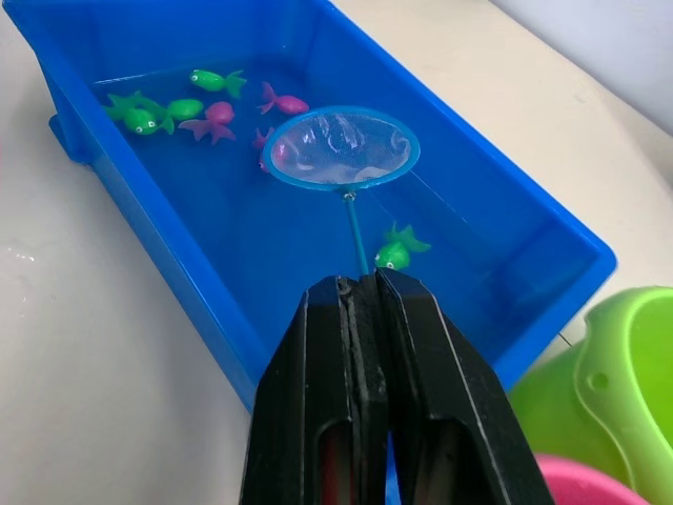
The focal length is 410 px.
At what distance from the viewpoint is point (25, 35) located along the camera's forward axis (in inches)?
7.71

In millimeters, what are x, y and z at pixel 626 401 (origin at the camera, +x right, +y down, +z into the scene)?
(111, 59, 157)

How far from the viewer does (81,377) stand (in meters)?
0.19

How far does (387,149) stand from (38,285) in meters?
0.19

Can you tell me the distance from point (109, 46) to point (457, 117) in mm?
213

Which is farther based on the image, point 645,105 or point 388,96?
point 645,105

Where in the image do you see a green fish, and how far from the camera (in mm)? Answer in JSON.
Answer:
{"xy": [399, 249], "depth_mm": 254}

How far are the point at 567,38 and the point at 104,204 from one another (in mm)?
614

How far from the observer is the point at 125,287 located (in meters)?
0.21

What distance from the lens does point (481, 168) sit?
24.7 centimetres

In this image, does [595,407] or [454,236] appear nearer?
[595,407]

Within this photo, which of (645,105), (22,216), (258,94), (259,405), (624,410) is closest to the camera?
(259,405)

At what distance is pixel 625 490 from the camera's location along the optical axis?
0.475ft

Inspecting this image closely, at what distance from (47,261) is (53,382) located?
64 mm

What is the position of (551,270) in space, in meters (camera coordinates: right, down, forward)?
(0.126, 0.013, 0.240)

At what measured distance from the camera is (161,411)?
18.6 centimetres

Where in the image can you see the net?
(339, 147)

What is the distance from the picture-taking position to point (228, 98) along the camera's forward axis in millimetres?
291

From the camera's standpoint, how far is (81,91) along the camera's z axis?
18.4cm
